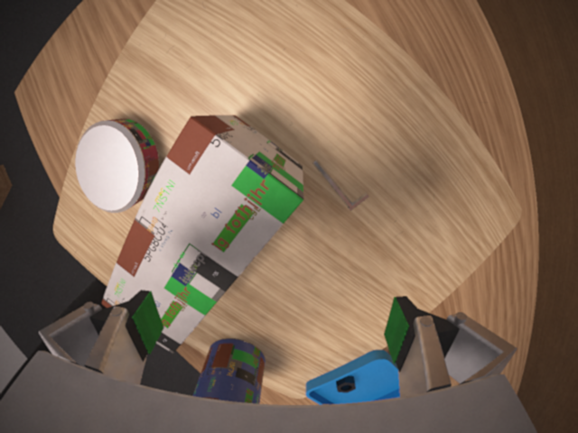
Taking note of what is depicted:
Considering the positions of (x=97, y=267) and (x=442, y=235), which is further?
(x=97, y=267)

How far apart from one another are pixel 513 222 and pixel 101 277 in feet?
1.649

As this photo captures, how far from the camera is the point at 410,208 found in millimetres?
235

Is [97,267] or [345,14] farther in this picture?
[97,267]

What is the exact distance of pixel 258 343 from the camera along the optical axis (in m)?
0.304

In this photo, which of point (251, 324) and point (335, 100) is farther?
point (251, 324)

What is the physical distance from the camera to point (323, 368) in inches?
12.55

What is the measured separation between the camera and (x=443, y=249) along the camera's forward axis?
0.249m

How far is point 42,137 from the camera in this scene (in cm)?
21.9

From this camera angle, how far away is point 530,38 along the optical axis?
233mm

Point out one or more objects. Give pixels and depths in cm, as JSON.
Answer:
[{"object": "nut", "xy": [346, 382], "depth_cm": 30.8}, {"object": "tray", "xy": [366, 380], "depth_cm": 32.4}, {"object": "box", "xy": [204, 220], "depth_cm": 14.1}, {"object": "hex key", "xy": [339, 188], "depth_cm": 22.7}, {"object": "can", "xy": [116, 163], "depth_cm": 19.4}]

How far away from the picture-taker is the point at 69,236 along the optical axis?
26.5cm

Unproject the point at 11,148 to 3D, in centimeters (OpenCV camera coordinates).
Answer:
(-191.5, -47.0, 111.6)

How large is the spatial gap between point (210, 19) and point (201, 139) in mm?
142

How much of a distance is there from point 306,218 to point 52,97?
317 mm

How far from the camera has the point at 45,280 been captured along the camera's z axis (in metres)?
1.495

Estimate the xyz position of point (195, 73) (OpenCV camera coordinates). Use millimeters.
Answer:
(-79, -122, 199)

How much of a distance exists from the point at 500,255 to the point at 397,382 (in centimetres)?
23.4
